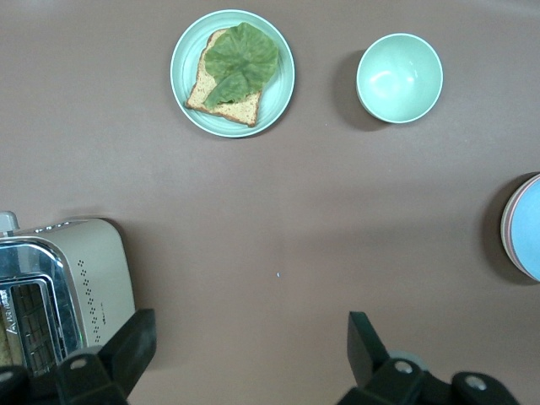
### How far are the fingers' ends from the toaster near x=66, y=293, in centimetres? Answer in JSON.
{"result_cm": 33.9}

